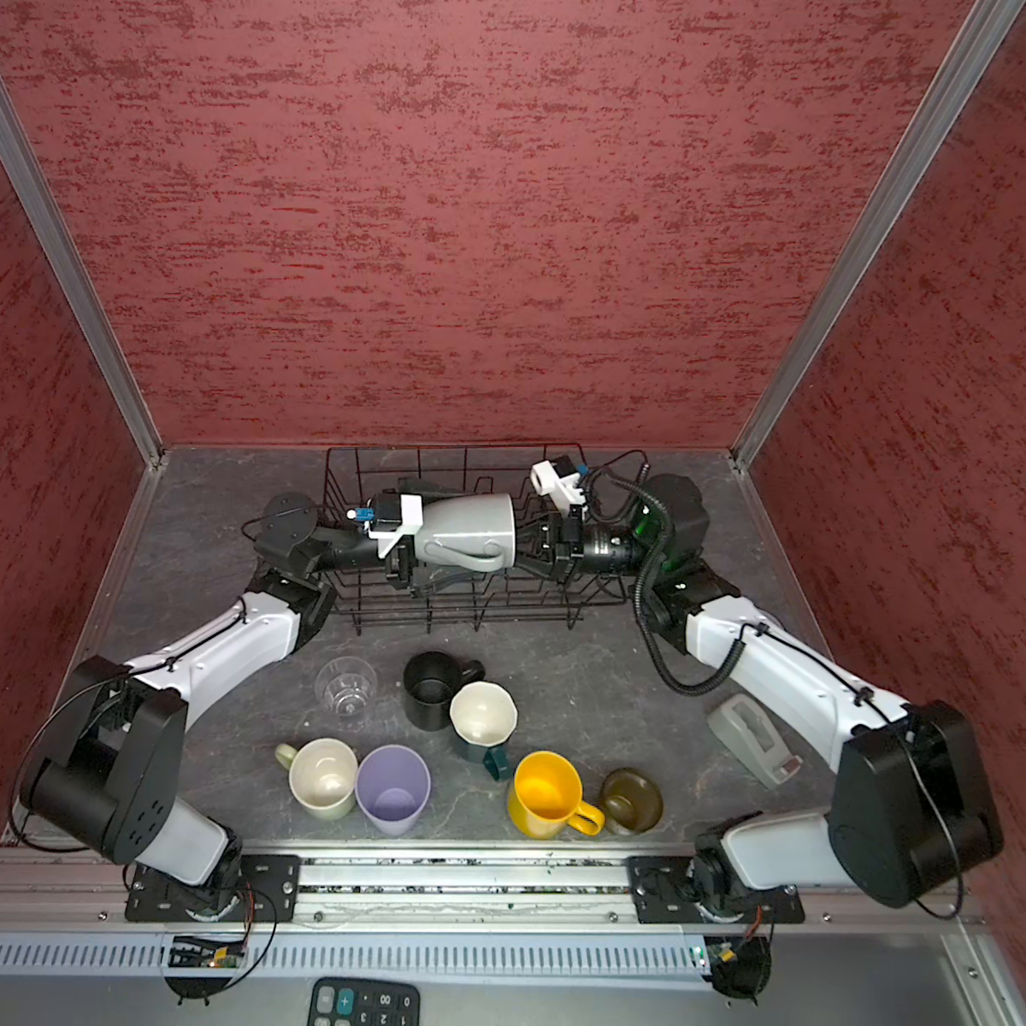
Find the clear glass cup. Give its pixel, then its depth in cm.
(346, 688), 91.5 cm
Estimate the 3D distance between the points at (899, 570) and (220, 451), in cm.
115.3
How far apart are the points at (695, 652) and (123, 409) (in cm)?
104.8
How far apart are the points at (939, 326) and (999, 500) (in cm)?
24.6
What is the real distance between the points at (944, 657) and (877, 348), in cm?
45.1
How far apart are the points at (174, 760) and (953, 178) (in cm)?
110.8
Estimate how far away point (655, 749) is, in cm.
87.2
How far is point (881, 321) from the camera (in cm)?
92.2
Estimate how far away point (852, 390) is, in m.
0.980
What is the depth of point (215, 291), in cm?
100.6
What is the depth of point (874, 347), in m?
0.933
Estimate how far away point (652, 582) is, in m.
0.637
